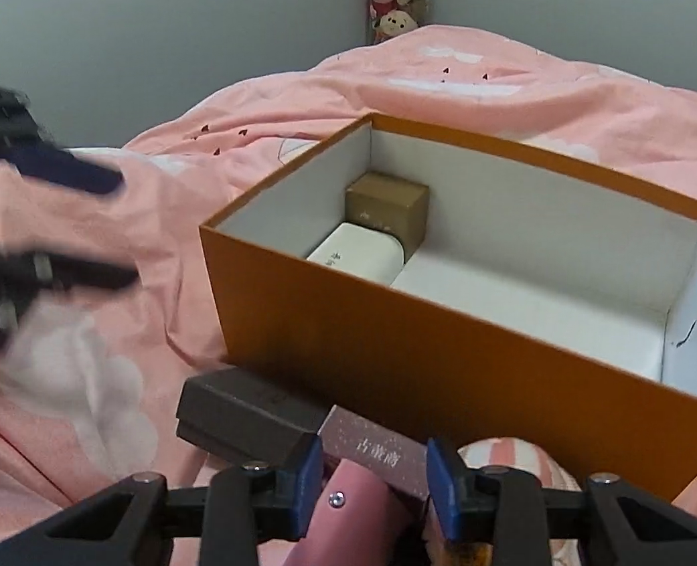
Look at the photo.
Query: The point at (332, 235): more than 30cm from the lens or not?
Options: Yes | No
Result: Yes
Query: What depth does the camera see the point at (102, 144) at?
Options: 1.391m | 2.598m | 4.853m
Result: 1.391m
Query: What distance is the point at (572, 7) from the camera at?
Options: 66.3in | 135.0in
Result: 66.3in
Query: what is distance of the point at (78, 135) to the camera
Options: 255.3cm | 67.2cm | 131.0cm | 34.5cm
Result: 131.0cm
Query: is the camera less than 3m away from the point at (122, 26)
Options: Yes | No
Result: Yes
